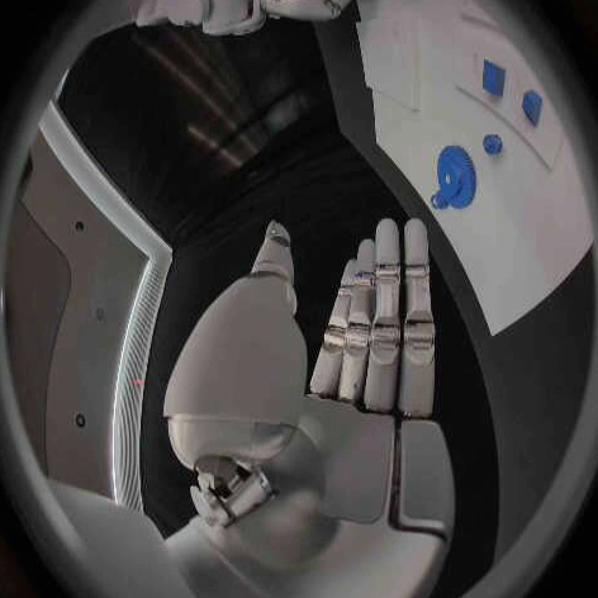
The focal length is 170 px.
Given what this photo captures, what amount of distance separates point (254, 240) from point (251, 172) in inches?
20.01

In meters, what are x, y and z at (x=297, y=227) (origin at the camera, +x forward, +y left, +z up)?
(0.941, 0.012, 0.326)

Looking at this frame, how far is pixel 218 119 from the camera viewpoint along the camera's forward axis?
2.685 ft

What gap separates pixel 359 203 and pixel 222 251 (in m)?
0.931

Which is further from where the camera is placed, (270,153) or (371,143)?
(270,153)

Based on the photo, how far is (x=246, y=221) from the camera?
1.145 metres

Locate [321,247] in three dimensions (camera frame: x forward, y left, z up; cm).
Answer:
(82.7, -10.9, 20.3)

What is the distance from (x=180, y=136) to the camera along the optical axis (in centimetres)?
81.1

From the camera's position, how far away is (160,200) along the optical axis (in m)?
1.107

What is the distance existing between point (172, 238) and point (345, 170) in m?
1.654

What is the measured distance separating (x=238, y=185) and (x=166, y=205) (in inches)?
27.07

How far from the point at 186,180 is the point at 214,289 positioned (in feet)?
2.574

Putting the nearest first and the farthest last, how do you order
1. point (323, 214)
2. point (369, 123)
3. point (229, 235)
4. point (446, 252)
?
point (446, 252) → point (369, 123) → point (323, 214) → point (229, 235)

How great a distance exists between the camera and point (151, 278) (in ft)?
4.018

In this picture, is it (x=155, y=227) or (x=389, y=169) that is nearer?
(x=389, y=169)

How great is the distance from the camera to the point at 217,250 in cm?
116.5

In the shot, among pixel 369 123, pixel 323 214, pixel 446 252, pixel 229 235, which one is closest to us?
pixel 446 252

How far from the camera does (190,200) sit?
1.205 m

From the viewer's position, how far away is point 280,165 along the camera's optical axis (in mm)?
1160

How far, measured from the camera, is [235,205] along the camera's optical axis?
1.277 metres

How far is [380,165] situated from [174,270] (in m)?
1.700

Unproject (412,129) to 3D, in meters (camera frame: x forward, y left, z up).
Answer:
(0.166, -0.162, 0.194)

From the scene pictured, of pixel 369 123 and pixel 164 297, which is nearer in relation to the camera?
pixel 369 123
